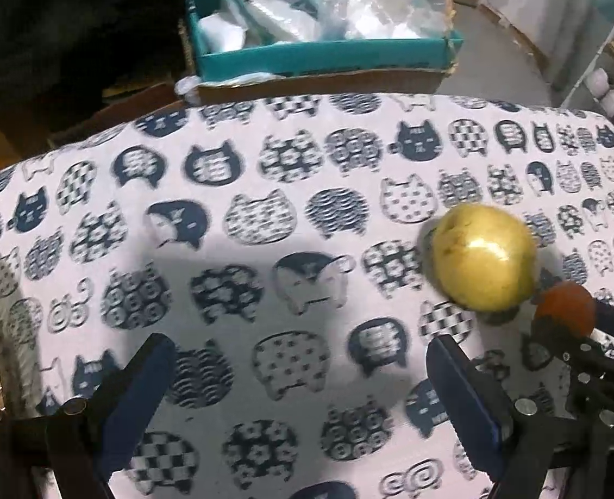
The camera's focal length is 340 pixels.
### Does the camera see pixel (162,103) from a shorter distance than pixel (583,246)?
Nope

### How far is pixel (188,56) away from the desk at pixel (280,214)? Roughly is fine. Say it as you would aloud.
Eleven inches

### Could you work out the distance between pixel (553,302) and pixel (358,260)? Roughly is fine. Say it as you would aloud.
Five inches

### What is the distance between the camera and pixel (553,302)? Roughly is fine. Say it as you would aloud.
Six inches

